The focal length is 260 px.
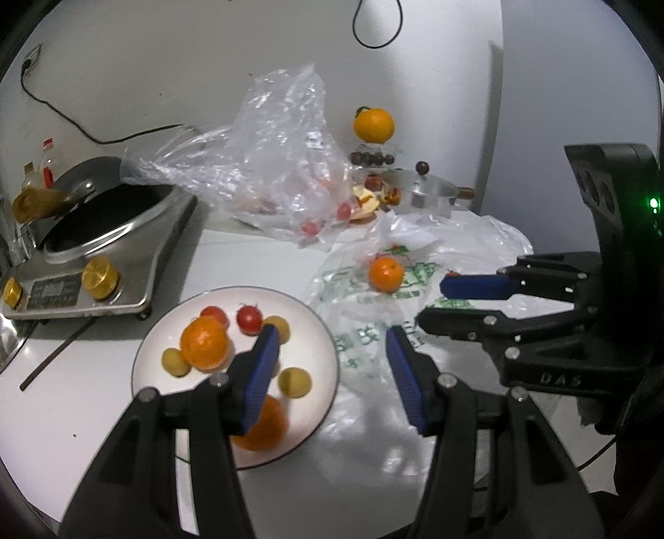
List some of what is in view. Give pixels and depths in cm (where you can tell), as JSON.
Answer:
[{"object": "wok", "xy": [96, 232]}, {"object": "crumpled clear bag", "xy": [282, 158]}, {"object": "white plate", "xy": [301, 332], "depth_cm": 22.4}, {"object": "chopstick", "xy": [50, 360]}]

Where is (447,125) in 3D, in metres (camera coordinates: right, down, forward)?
(0.390, -0.477, 0.690)

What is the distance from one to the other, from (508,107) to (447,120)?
0.252 metres

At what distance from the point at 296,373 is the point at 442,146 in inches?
33.17

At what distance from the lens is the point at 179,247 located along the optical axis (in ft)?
1.202

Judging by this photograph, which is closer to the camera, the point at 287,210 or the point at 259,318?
the point at 259,318

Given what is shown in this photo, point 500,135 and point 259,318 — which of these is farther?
point 500,135

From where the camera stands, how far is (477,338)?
11.7 cm

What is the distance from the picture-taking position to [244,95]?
1.580 feet

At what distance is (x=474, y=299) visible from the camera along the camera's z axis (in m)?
0.158

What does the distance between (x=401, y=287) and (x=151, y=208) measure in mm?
345

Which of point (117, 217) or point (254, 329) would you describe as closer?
point (254, 329)

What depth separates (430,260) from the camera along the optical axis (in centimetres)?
33.4

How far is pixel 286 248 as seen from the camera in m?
0.374

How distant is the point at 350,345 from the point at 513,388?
18.2 centimetres

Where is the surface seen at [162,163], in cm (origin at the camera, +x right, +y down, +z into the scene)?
(-27.9, -17.4, 33.0)

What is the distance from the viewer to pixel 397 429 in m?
0.162

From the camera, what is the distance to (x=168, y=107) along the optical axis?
1.389 ft
